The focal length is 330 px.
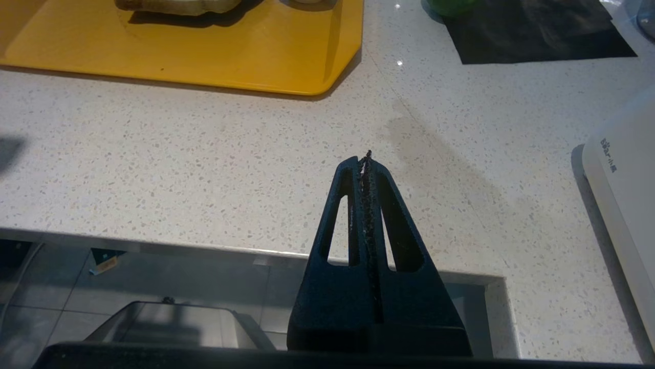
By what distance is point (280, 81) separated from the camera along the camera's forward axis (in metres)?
0.37

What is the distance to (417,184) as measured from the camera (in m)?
0.32

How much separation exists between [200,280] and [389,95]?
944mm

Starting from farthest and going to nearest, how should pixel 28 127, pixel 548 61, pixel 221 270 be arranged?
pixel 221 270
pixel 548 61
pixel 28 127

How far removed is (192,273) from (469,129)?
1.00 meters

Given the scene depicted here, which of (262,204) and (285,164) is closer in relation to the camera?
(262,204)

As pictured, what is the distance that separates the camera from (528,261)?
0.955ft

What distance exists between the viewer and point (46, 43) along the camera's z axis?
0.38m

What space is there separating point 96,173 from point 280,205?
0.579 feet

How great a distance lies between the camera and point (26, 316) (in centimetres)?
100.5

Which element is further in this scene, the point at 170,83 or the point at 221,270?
the point at 221,270

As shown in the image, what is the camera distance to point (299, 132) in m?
0.34

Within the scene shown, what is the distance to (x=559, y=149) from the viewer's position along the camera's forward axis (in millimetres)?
355

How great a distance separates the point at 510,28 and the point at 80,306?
4.361ft

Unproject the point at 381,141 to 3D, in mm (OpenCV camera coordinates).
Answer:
(57, -46, 346)

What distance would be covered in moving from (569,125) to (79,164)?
1.716 ft

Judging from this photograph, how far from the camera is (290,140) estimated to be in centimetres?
33.9

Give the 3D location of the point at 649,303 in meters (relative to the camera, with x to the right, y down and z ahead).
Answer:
(0.245, 0.090, 0.245)

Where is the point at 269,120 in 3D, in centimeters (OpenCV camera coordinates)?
(-6.2, -6.8, 35.0)

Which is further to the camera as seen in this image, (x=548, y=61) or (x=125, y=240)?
(x=548, y=61)

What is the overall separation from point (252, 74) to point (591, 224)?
0.39 metres

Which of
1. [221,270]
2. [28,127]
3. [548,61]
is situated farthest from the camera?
[221,270]

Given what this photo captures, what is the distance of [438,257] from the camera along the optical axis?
28.8cm
